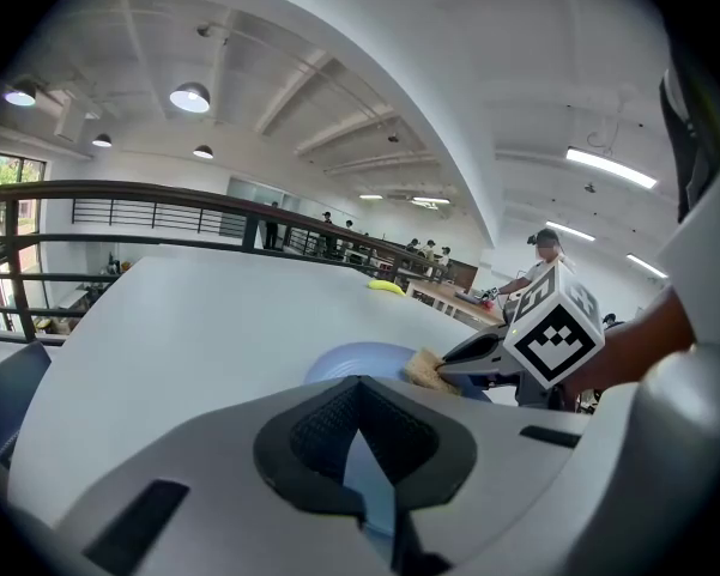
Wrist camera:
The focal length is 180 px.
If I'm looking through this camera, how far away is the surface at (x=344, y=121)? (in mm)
3258 millimetres

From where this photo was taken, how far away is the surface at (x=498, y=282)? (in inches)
175.4 inches

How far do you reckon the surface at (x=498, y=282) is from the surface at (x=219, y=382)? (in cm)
597.0 centimetres

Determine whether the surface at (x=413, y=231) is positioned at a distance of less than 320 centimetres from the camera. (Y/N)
N

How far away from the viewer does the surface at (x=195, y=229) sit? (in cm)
403.8 centimetres

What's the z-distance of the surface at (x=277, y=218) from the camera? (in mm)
838 millimetres

